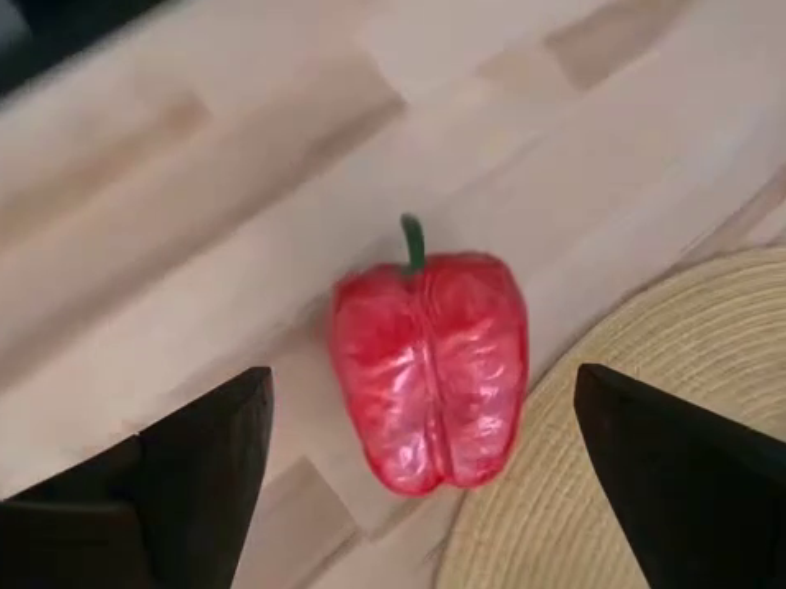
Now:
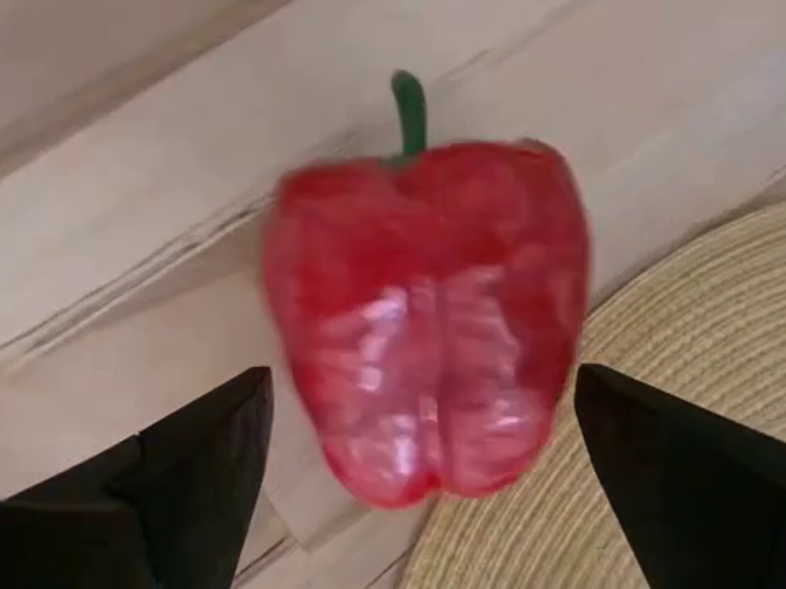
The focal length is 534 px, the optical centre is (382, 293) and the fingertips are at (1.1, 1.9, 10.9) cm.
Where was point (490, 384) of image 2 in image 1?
[471, 406]
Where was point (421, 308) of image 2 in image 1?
[424, 360]
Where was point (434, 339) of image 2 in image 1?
[433, 379]
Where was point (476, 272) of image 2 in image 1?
[456, 336]
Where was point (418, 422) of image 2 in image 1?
[427, 433]
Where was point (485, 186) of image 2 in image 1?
[457, 284]
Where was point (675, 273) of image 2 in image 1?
[621, 323]
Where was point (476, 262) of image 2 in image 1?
[455, 330]
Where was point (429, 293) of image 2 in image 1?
[428, 351]
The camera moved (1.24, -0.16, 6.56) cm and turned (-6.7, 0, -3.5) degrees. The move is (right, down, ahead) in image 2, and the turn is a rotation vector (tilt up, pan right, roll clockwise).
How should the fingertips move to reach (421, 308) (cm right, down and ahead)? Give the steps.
Same point in image 1: (424, 360)
Lens distortion: small
Corrected for the turn = (424, 360) rotated by (6.7, 0, 3.5) degrees = (421, 300)
Parallax in y = 300 - 308 = -8 px, too small to triangulate
Depth by eye ≈ 10.2 cm
Right of the camera = (x - centre x) · depth / focal length = (421 - 382) · 10.2 / 534 = 0.7 cm
Down from the camera = (y - centre y) · depth / focal length = (308 - 293) · 10.2 / 534 = 0.3 cm
Offset = (right, down, depth) - fingertips = (0.7, 0.3, 10.2) - (1.1, 1.9, 10.9) = (-0.4, -1.6, -0.7) cm
Between the fingers? maybe
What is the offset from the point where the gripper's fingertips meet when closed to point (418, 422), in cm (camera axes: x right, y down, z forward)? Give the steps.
Same point in image 1: (427, 433)
Lens distortion: small
Corrected for the turn = (427, 433) rotated by (6.7, 0, 3.5) degrees = (419, 370)
Parallax in y = 370 - 422 = -52 px
Pixels from centre = 370 - 293 = 77 px
Depth = (focal length · move down - pixels from centre · move ahead) / parallax = (534 · (-0.16) - 77 · 6.56) / (-52) = (-85.44 - 505.12) / (-52) = -590.56 / (-52) = 11.4 cm
Right of the camera = (x - centre x) · depth / focal length = (418 - 382) · 11.4 / 534 = 0.8 cm
Down from the camera = (y - centre y) · depth / focal length = (422 - 293) · 11.4 / 534 = 2.8 cm
Offset = (right, down, depth) - fingertips = (0.8, 2.8, 11.4) - (1.1, 1.9, 10.9) = (-0.3, 0.9, 0.5) cm
Between the fingers? yes
